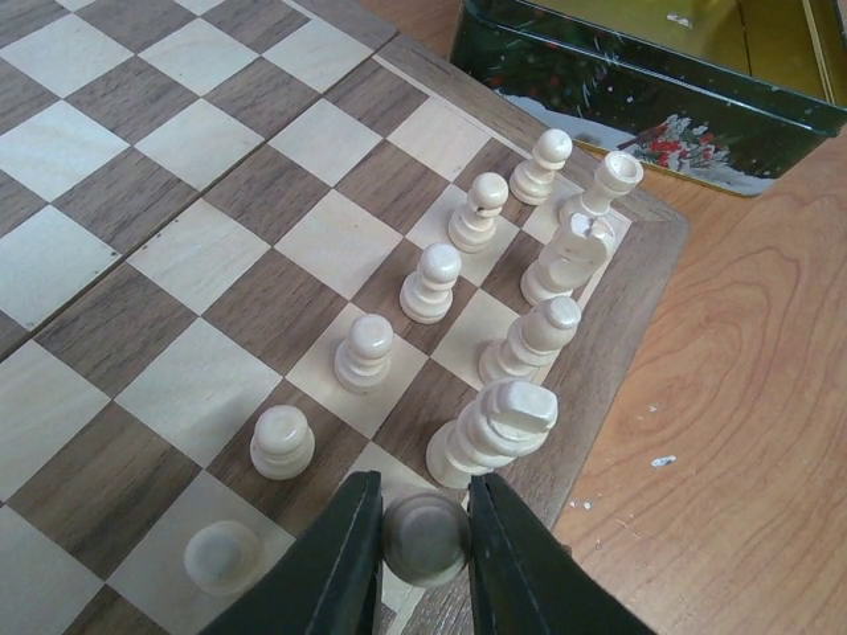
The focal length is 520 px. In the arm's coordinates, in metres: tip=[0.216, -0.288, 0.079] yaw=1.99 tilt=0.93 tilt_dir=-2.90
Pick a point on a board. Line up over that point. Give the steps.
Board: at (230, 175)
Where the gripper would land: (426, 508)
Gap right in the picture ≈ -0.056 m
Gap up in the picture ≈ 0.106 m
Picture right, in the arm's axes = (cos(yaw), sin(yaw)) = (cos(1.99), sin(1.99)) = (-0.407, 0.913)
Picture up, in the arm's axes = (-sin(yaw), cos(yaw)) = (-0.913, -0.407)
Move = gap right × picture right + gap up × picture up = -0.056 × (-0.407, 0.913) + 0.106 × (-0.913, -0.407) = (-0.074, -0.094) m
New position = tip + move = (0.216, -0.288) + (-0.074, -0.094) = (0.142, -0.382) m
Length of the move = √((-0.074)² + (-0.094)²) = 0.120 m
Lined up already (within 0.02 m)? 0.120 ≥ 0.02, so no
